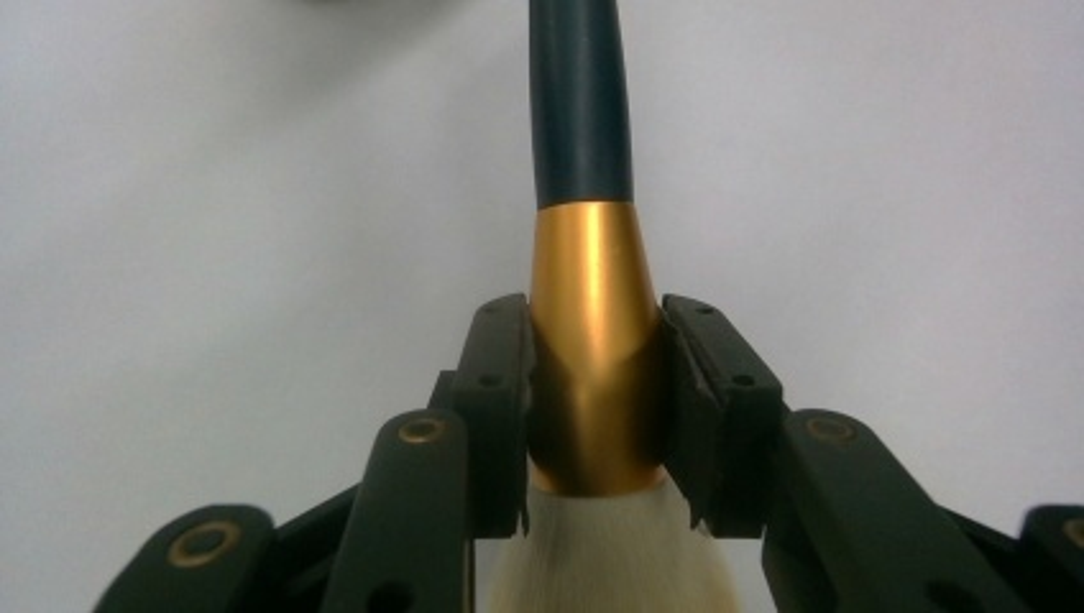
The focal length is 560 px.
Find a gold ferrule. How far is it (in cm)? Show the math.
Location: (596, 415)
Edge pixels: (596, 203), (596, 494)
Span in pixels = 494 − 203 = 291 px
Physical span ≈ 4.2 cm
Distance from the camera = focal length × physical span / span in pixels = 560 × 4.2 / 291 = 8.1 cm
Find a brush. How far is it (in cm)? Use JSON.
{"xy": [596, 473], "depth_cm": 8.0}
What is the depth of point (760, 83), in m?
0.183
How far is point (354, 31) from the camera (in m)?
0.161
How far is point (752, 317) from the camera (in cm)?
16.6
